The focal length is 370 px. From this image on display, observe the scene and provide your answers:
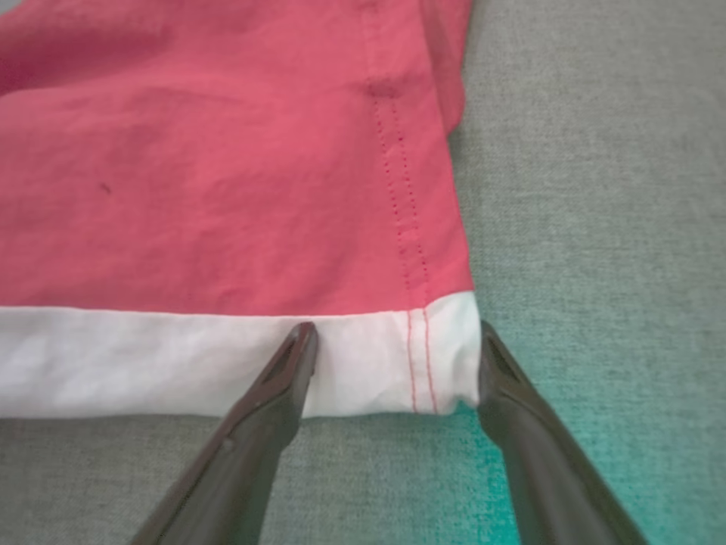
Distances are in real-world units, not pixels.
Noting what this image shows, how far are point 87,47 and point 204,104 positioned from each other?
48mm

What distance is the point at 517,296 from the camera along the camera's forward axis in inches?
4.08

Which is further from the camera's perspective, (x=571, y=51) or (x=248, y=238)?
(x=571, y=51)

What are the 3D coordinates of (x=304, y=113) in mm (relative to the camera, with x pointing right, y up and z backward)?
(-17, 47, -116)

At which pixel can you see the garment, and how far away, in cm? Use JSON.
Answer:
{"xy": [165, 188], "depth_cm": 11.2}

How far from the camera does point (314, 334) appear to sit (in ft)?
0.325

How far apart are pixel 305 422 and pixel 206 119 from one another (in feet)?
0.320

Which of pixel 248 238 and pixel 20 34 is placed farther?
pixel 20 34

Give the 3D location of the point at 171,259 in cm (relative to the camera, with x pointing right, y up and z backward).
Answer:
(-5.2, 0.3, -10.5)

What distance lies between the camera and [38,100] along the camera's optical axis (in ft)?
0.397

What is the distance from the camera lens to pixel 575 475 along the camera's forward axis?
58mm

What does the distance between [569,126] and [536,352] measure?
0.267ft

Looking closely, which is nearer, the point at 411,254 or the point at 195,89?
the point at 411,254

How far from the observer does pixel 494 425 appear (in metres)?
0.077

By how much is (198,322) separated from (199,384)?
0.016 metres

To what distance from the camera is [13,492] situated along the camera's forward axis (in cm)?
10.3

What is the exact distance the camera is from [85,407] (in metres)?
0.091

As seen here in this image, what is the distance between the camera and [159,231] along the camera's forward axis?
0.107 meters
